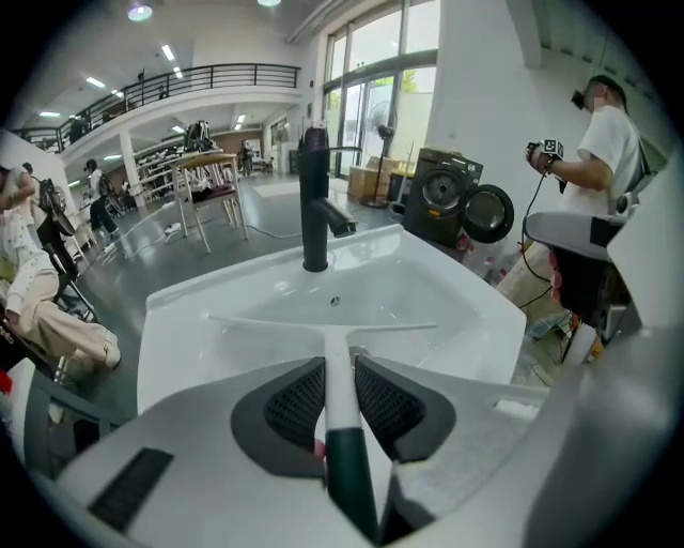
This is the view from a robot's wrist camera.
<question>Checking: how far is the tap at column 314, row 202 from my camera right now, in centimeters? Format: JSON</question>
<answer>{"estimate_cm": 19.6}</answer>
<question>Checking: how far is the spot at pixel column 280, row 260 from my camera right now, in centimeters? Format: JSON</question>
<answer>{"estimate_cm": 28.1}</answer>
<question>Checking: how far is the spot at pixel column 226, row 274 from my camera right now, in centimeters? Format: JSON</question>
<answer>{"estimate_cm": 23.6}</answer>
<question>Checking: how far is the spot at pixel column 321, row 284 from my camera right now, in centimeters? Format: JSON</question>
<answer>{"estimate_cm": 28.6}</answer>
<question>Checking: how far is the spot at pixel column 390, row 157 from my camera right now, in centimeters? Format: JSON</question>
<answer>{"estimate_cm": 249.5}</answer>
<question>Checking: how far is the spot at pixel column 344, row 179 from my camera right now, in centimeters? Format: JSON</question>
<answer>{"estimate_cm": 356.6}</answer>
